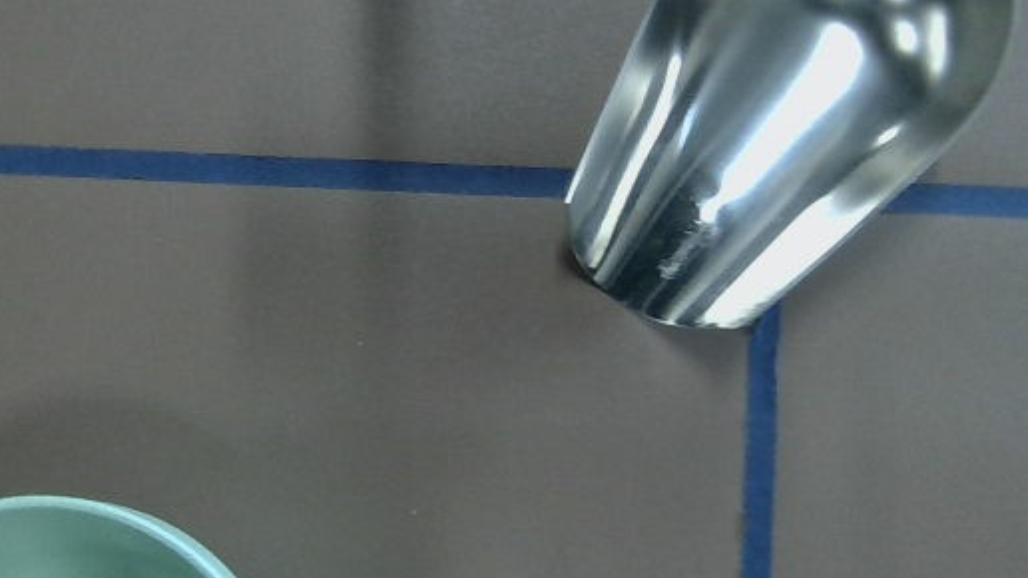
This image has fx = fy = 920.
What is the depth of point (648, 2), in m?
0.306
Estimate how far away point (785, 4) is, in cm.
28.3
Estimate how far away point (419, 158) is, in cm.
30.7
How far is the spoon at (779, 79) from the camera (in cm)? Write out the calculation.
True size ≈ 9.5 cm
Edges: (651, 12), (933, 160)
Size in the image = √((933 - 651)² + (160 - 12)²) = 318 px
Distance from the camera = focal length × true size / size in the image = 920 × 9.5 / 318 = 27.5 cm
